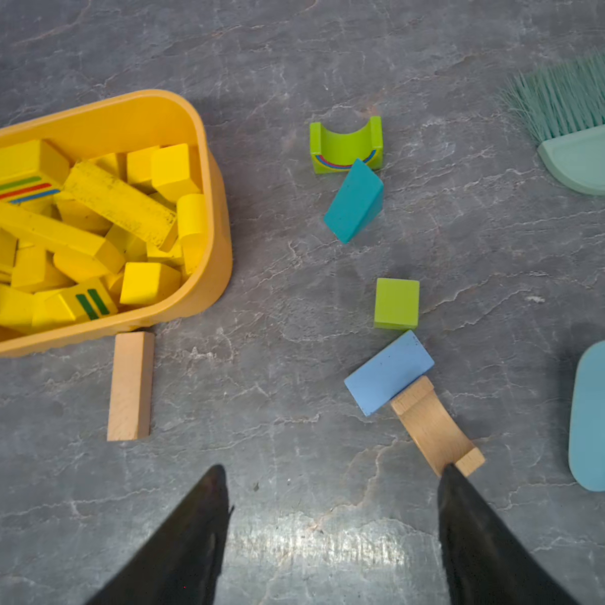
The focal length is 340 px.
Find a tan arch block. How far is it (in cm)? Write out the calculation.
Pixel: (437, 430)
Edges: (417, 446), (453, 420)
Size in the image = sqrt((453 - 417)^2 + (446 - 420)^2) = 44 px
Real size ≈ 3.0 cm
Distance = focal length * real size / size in the image = 340 * 3.0 / 44 = 23.2 cm
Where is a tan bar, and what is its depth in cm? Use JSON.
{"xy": [129, 384], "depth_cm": 26.0}
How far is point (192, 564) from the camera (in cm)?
8.1
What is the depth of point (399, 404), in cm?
22.1
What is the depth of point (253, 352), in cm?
27.0
